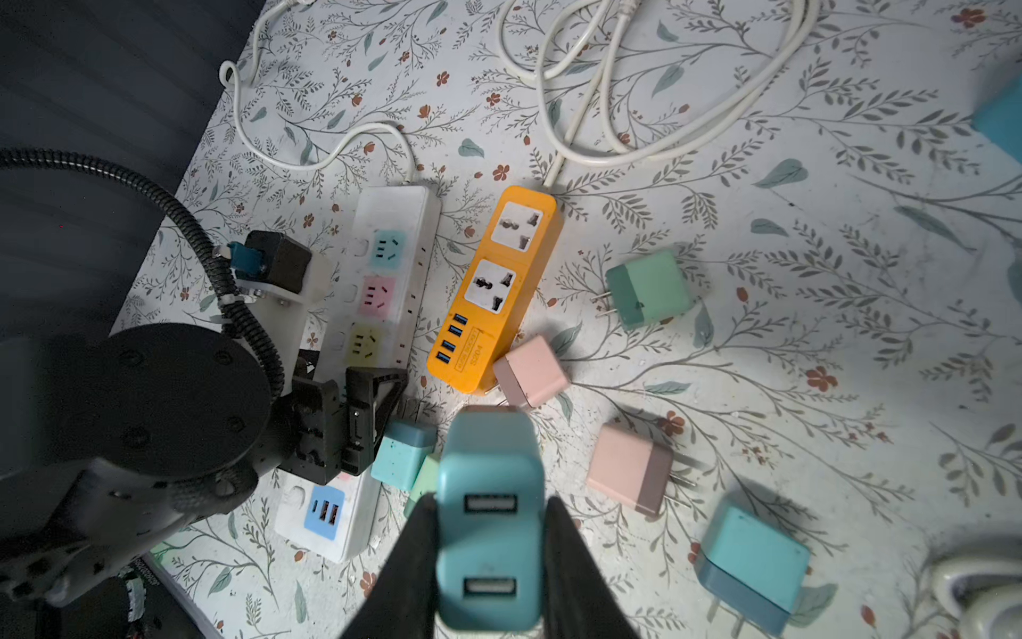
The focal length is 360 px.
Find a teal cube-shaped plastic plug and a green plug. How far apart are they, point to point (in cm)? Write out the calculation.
Teal cube-shaped plastic plug: at (489, 497), depth ≈ 8.4 cm
Green plug: at (646, 287), depth ≈ 24.6 cm
Difference across the image ≈ 12.0 cm
Depth difference = 24.6 - 8.4 = 16.2 cm
Straight-line distance = sqrt(difference across the image^2 + depth difference^2) = sqrt(12.0^2 + 16.2^2) = 20.2 cm
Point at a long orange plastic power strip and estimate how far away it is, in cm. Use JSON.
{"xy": [496, 287], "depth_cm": 28.1}
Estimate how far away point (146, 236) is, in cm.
53.8
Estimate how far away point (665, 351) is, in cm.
25.7
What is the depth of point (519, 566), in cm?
8.2
